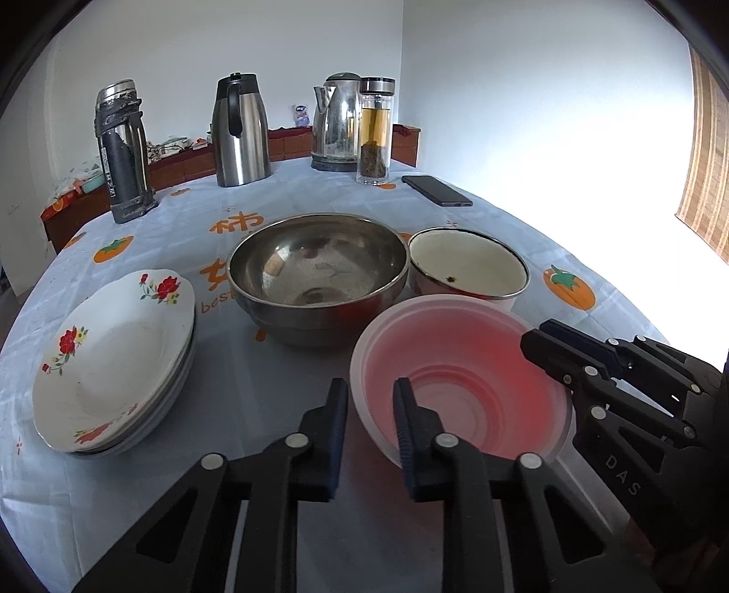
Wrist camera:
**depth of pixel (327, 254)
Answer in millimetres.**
around 224 millimetres

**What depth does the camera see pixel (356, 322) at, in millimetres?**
around 166 millimetres

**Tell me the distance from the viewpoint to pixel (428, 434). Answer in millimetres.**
around 81 millimetres

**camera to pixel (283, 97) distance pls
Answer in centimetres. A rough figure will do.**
around 184 centimetres

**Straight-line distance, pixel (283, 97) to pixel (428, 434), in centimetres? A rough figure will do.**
around 274 centimetres

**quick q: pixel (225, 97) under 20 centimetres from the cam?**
no

